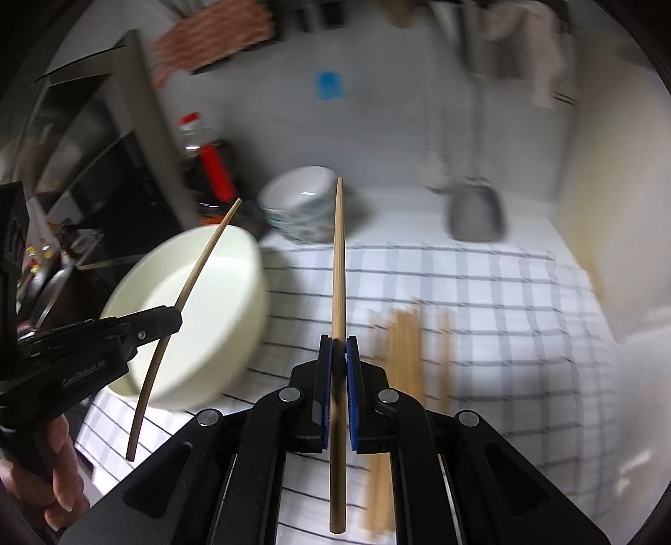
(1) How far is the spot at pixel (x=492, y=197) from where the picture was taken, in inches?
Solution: 11.8 in
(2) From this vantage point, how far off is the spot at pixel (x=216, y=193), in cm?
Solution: 35.8 cm
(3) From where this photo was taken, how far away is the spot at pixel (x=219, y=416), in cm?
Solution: 6.4 cm
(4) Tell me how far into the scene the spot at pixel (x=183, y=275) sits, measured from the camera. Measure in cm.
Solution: 38.9 cm
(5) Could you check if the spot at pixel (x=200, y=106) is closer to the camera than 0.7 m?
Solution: yes
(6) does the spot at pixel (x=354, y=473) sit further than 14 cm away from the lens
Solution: yes
